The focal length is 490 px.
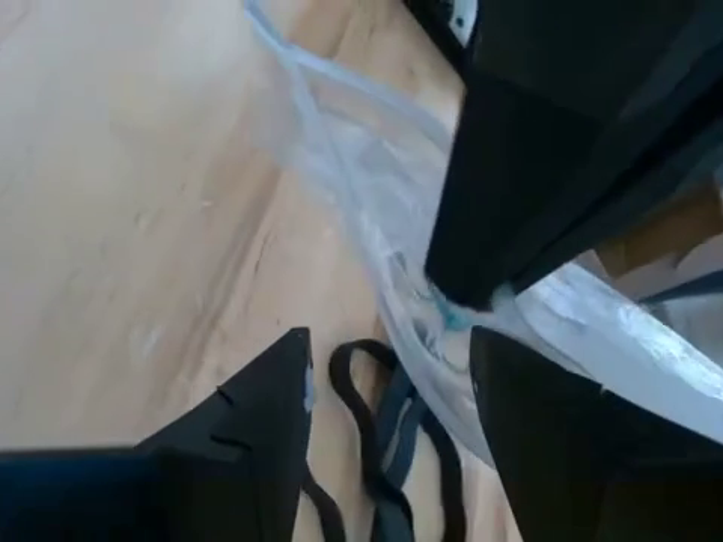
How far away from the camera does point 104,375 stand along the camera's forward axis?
0.589 ft

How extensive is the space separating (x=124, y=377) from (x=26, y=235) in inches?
2.45

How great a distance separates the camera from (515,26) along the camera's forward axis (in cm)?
7.6

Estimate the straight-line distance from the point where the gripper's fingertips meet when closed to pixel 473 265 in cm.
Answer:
3.3

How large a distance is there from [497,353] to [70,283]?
158mm

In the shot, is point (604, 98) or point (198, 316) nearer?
point (604, 98)

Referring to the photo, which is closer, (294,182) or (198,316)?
(198,316)

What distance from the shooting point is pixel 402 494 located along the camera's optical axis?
0.26m

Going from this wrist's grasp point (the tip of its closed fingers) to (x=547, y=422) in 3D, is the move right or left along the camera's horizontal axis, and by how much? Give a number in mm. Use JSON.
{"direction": "right", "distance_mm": 20}

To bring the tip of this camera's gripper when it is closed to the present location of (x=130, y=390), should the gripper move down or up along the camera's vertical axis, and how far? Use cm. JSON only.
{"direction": "down", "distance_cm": 2.8}

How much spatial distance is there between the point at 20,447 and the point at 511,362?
0.525 feet

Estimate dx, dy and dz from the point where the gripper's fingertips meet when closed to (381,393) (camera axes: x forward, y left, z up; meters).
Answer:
(0.179, -0.004, -0.054)

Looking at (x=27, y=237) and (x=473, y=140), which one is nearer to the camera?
(x=473, y=140)

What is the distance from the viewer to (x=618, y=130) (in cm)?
6.8

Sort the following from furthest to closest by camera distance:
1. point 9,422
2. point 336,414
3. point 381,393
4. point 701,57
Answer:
point 381,393
point 336,414
point 9,422
point 701,57

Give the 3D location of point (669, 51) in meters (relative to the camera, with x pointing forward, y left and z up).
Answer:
(0.061, -0.038, 0.027)

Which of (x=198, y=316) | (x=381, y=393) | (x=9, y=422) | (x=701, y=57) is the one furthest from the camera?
(x=381, y=393)

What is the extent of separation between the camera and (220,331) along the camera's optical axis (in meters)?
0.22

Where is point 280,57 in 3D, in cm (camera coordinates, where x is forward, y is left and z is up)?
(28.6, 4.8, 12.5)

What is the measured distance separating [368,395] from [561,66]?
233 millimetres

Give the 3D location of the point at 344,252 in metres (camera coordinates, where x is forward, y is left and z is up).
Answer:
(0.292, 0.011, 0.011)

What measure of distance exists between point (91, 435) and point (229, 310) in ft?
0.25

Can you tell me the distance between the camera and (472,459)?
34.3 cm

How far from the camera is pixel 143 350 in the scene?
19.2 centimetres

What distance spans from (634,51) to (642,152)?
16 mm

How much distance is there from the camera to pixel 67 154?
18.6cm

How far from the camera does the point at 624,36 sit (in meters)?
0.07
